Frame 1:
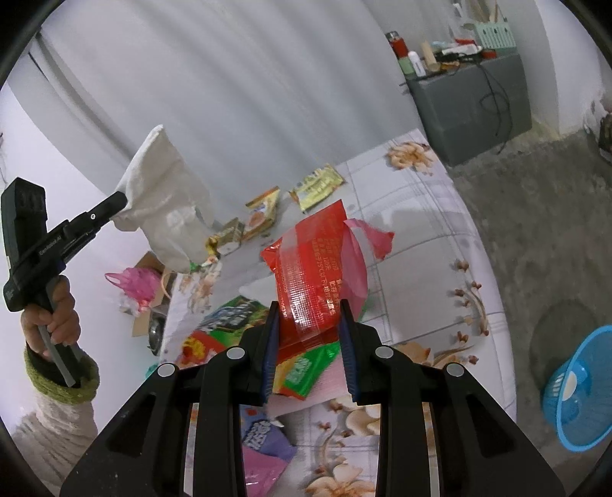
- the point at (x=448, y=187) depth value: 286 mm
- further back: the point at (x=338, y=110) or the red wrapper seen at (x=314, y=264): the point at (x=338, y=110)
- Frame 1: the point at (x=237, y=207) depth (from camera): 1249 mm
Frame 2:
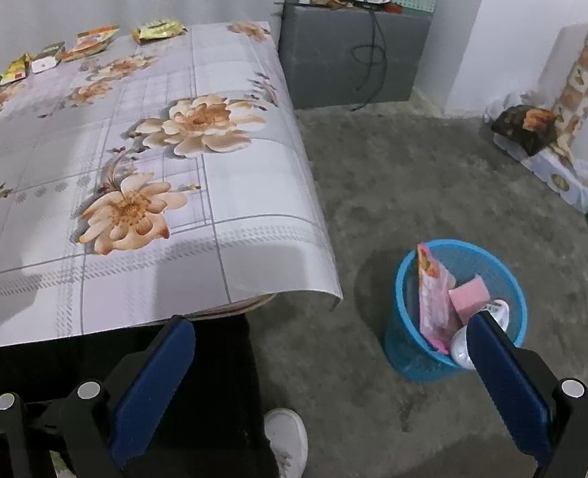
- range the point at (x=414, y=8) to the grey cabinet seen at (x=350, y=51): 340 mm
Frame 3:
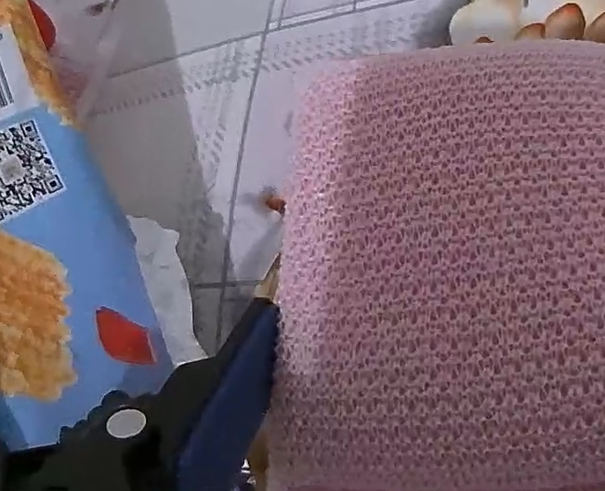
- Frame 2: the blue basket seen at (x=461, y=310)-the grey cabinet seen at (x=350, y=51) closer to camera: the blue basket
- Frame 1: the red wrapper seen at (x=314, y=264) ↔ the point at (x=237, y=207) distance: 1230 mm
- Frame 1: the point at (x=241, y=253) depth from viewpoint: 463 mm
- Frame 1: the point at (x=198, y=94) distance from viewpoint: 763 mm
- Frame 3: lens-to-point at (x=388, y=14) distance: 177 mm
